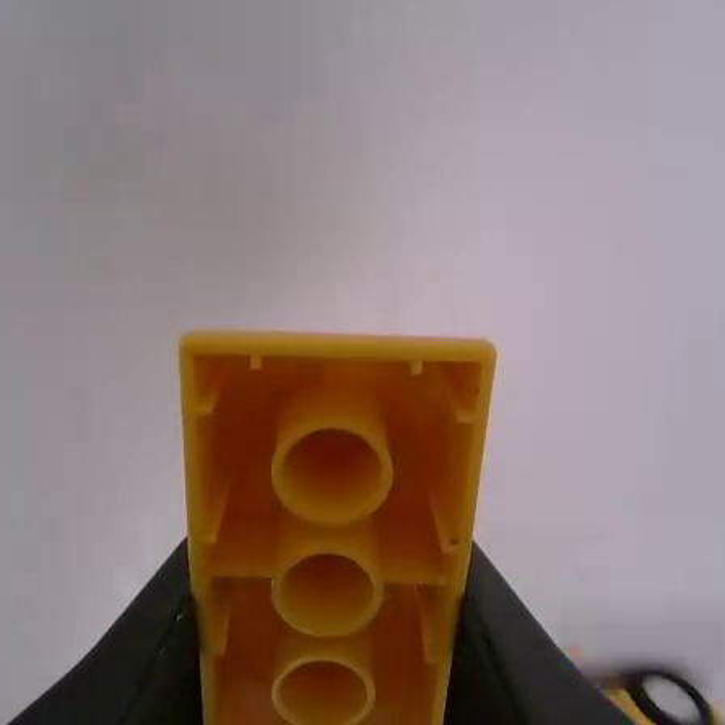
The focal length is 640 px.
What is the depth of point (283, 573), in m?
0.073
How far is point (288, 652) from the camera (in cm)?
6.1
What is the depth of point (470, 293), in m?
0.187
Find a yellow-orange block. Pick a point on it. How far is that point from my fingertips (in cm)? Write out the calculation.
Where the fingertips would meet: at (314, 571), depth ≈ 9.5 cm
Yellow-orange block: at (335, 444), depth ≈ 7.7 cm
Forward = object depth − fingertip depth = 7.7 − 9.5 = -1.8 cm
Right of the fingertips ≈ 0.2 cm
Down from the fingertips ≈ -2.2 cm
Total distance = √(forward² + right² + down²) = √((-1.8)² + 0.2² + (-2.2)²) = 2.8 cm
